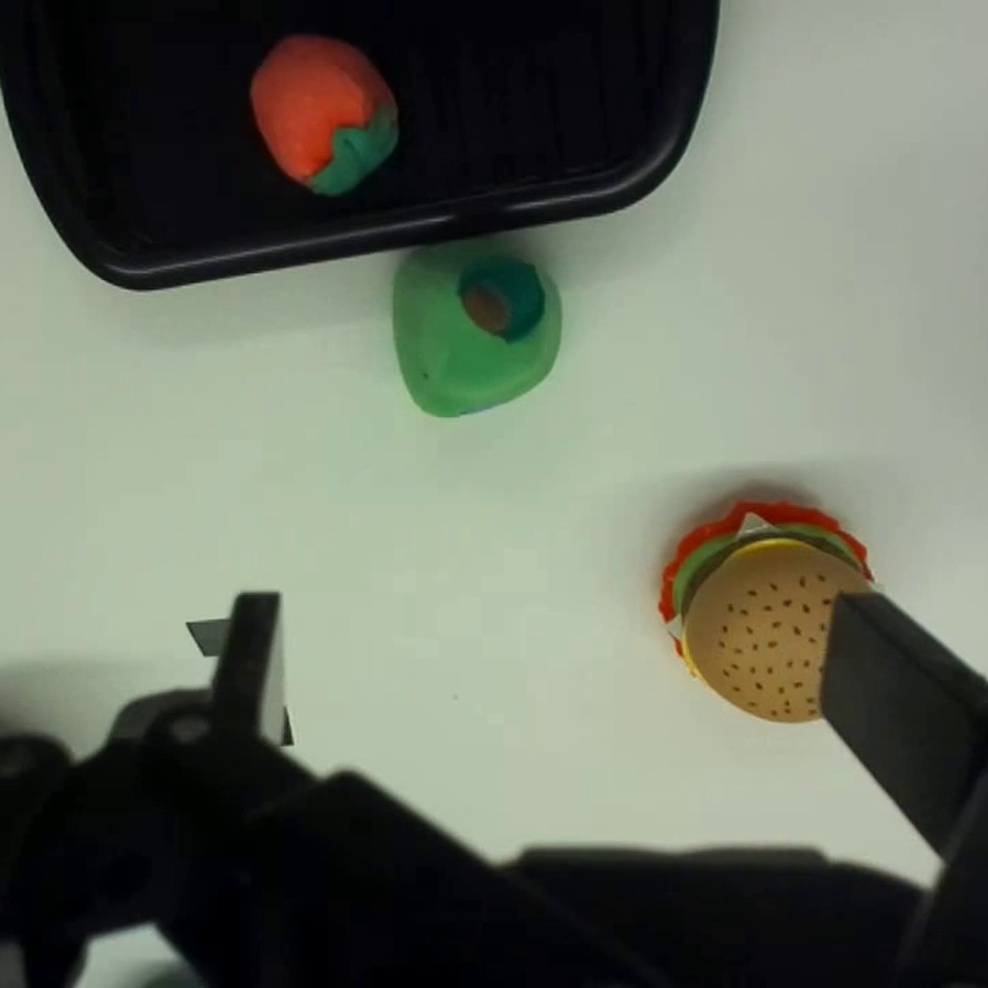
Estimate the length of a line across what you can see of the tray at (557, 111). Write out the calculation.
Physical size ≈ 24.4 cm
Edge pixels: (17, 145), (686, 145)
Apparent size = 686 − 17 = 669 px
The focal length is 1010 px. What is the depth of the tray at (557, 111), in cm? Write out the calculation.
Distance = focal length × physical size / apparent size = 1010 × 24.4 / 669 = 36.8 cm
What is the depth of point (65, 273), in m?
0.42
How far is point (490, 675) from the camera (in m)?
0.44
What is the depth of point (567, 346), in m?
0.39
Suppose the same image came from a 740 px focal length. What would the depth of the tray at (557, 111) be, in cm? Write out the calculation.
Distance = focal length × physical size / apparent size = 740 × 24.4 / 669 = 27.0 cm
